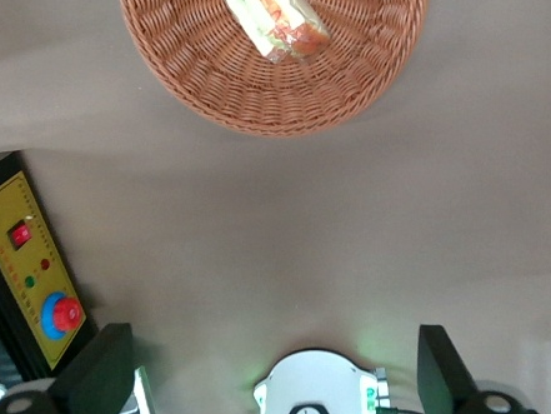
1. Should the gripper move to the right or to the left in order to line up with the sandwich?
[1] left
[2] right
[1] left
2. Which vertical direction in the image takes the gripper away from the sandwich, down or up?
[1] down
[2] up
[1] down
